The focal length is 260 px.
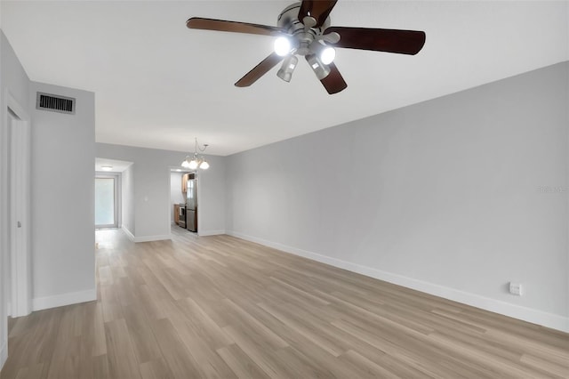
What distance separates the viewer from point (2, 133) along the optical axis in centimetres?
197

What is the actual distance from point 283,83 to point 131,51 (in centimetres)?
146

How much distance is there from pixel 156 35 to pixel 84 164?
2017mm

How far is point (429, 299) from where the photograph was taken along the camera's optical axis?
3.21 meters

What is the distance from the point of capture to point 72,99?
3076 millimetres

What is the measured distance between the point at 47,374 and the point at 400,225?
388cm

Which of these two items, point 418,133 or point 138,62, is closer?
point 138,62

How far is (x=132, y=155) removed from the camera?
22.4 ft

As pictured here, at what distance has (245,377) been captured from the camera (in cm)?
184

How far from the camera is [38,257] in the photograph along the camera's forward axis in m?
2.89

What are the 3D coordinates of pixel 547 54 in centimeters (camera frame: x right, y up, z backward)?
(236, 121, -235)

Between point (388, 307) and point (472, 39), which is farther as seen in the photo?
point (388, 307)

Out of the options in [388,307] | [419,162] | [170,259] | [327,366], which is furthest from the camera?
[170,259]

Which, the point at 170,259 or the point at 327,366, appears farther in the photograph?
the point at 170,259

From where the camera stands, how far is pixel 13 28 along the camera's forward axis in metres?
1.96

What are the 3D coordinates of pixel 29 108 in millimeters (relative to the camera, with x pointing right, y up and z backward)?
(-2779, 888, -2854)

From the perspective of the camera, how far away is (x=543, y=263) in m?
2.58

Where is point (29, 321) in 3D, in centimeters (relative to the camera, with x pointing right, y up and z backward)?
(-255, -132, -262)

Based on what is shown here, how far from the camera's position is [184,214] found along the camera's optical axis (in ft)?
32.3

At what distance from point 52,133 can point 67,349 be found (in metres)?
2.29

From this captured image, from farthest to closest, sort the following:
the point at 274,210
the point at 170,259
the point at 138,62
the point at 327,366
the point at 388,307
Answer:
the point at 274,210 > the point at 170,259 > the point at 388,307 > the point at 138,62 > the point at 327,366

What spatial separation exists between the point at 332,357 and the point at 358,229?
7.97 ft

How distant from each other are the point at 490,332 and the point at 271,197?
461 centimetres
